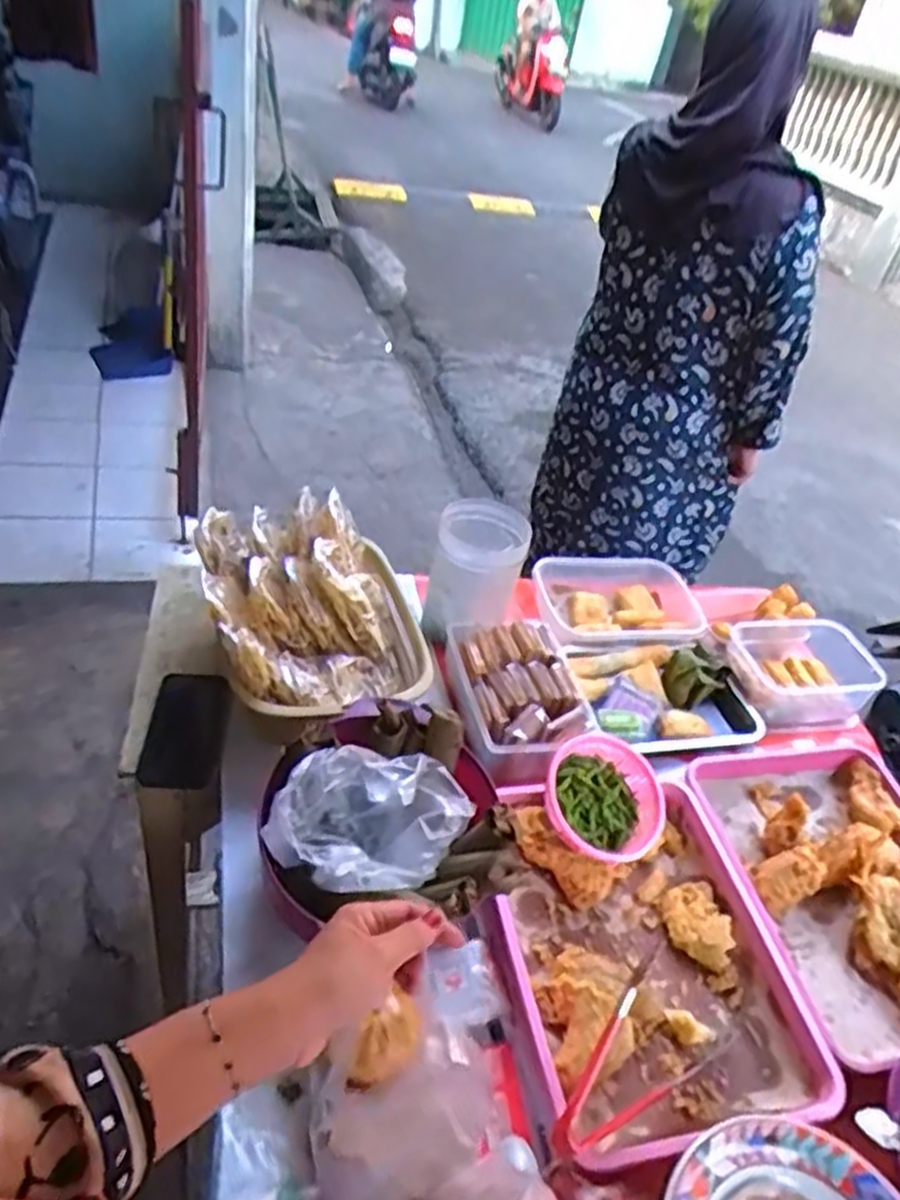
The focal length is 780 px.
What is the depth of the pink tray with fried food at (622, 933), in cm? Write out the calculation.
Edges: (665, 791), (840, 1111)
Physical size ≈ 36.6 cm
Size in the image = √((840 - 665)² + (1111 - 791)²) = 365 px
Distance from the camera = focal length · physical size / size in the image = 780 · 36.6 / 365 = 78.2 cm
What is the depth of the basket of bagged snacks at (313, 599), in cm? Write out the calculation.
Edges: (211, 508), (287, 741)
Physical size ≈ 30.7 cm
Size in the image = √((287 - 211)² + (741 - 508)²) = 245 px
Distance from the camera = focal length · physical size / size in the image = 780 · 30.7 / 245 = 97.7 cm
